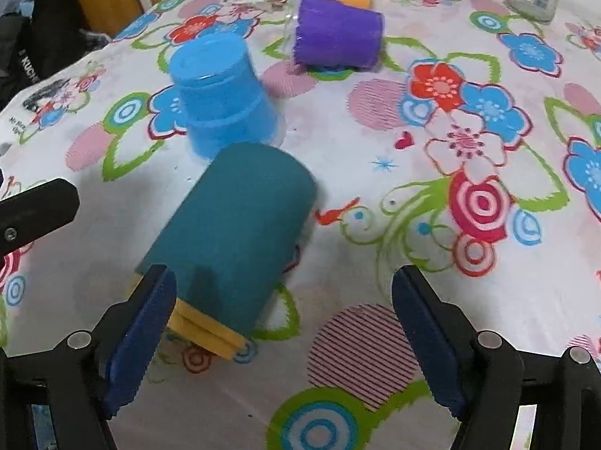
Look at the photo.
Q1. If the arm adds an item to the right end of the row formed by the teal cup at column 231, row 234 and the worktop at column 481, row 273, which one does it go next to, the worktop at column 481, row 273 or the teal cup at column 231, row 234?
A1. The worktop.

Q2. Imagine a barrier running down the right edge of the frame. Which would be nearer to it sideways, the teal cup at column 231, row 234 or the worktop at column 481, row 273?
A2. The worktop.

